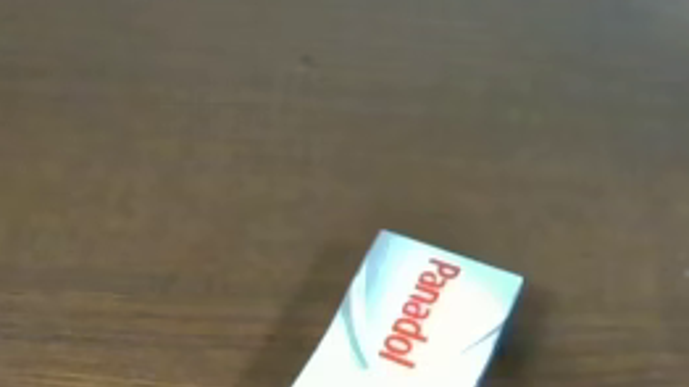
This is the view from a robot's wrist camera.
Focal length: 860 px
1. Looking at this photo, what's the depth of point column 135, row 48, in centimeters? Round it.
approx. 42 cm
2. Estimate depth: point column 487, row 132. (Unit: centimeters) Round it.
approx. 38 cm
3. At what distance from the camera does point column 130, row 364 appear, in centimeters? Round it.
approx. 28 cm
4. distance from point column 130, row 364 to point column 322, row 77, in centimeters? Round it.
approx. 18 cm
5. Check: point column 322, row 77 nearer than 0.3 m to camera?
no
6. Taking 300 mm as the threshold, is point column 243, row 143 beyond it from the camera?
yes
